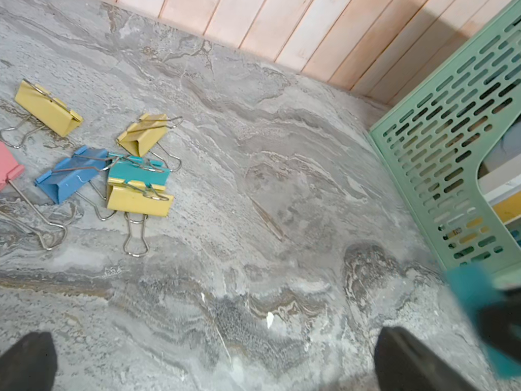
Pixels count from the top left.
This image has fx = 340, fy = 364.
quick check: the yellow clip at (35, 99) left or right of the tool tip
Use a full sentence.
Relative to my fingers, the yellow clip at (35, 99) is on my left.

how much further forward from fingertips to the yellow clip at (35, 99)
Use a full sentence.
Depth-wise, along the approach, the yellow clip at (35, 99) lies in front of the fingers by 203 mm.

